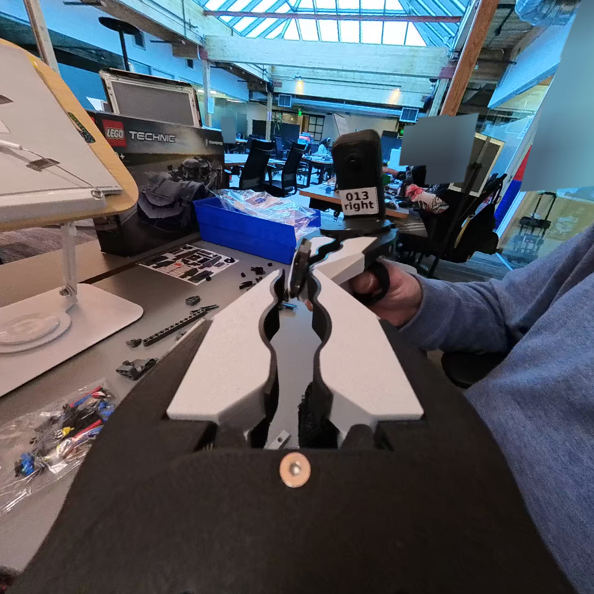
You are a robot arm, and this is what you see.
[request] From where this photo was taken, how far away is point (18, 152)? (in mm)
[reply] roughly 269 mm
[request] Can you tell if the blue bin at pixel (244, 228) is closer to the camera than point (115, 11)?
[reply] yes
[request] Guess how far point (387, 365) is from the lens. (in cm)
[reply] roughly 7.6 cm
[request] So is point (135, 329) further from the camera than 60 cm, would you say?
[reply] no
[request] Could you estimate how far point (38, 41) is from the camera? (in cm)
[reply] roughly 407.2 cm
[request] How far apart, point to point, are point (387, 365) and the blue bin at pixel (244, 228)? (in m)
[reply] roughly 0.588 m
